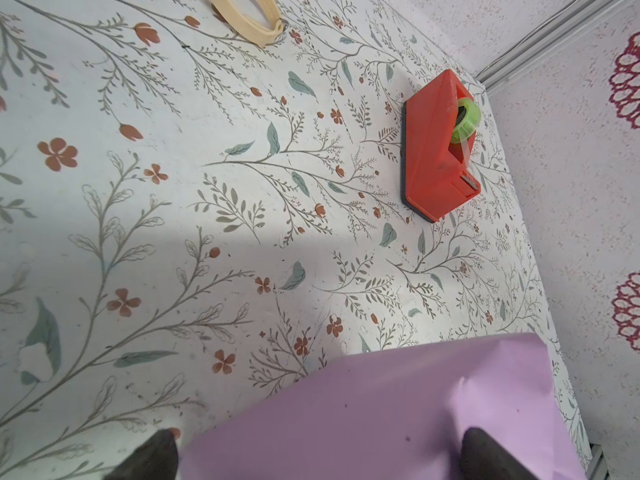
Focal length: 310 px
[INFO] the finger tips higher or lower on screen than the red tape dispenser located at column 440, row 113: lower
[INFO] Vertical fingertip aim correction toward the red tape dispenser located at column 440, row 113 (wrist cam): up
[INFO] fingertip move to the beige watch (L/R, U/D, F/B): left 4.6 cm, then up 13.6 cm, then forward 25.0 cm
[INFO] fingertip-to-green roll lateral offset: right 16.9 cm
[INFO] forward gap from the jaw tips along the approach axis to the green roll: 31.4 cm
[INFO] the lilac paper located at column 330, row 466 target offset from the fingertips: right 0.3 cm, then down 0.3 cm, then back 0.4 cm
